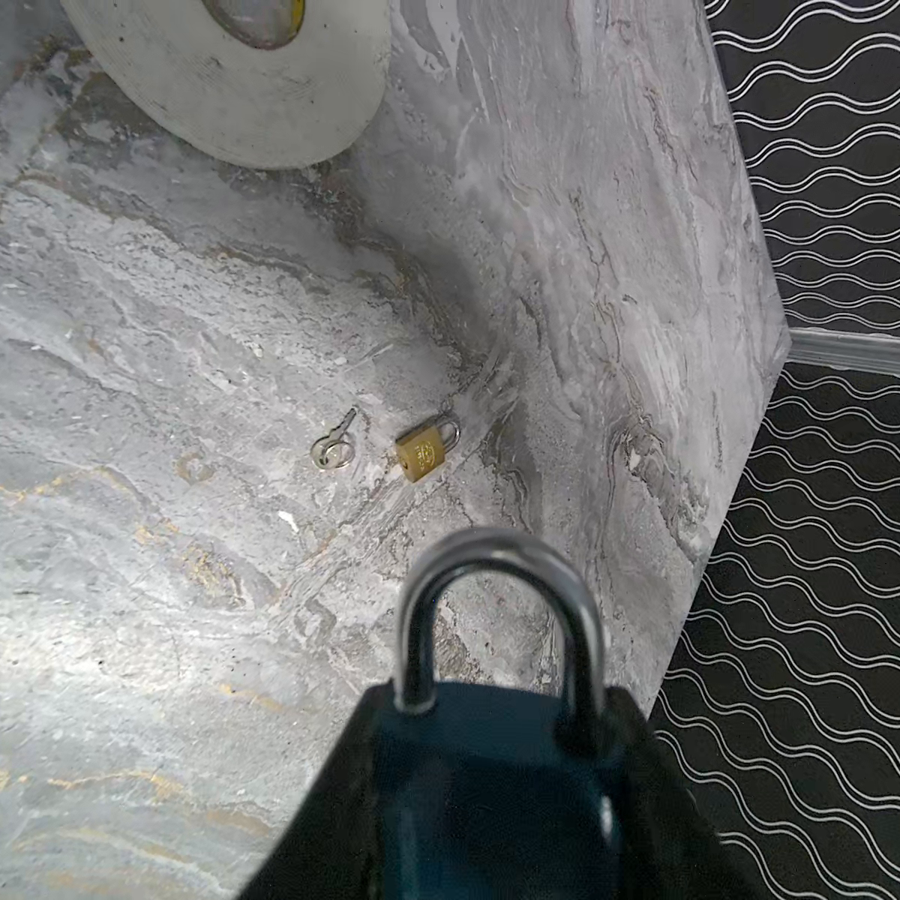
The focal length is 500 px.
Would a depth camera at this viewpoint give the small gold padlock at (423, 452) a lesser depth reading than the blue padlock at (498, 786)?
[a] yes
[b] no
b
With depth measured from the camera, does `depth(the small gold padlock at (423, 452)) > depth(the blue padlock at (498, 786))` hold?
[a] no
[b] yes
b
